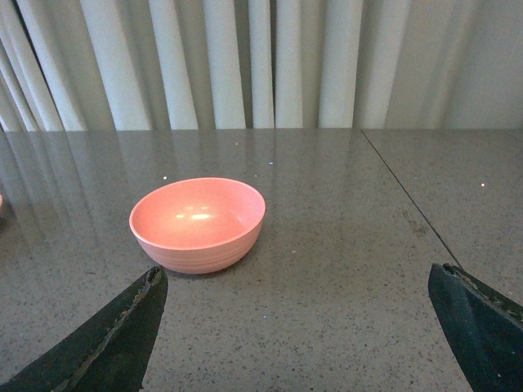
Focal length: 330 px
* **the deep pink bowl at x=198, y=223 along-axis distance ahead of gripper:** 24.8 centimeters.
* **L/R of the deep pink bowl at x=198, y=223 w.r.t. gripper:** Left.
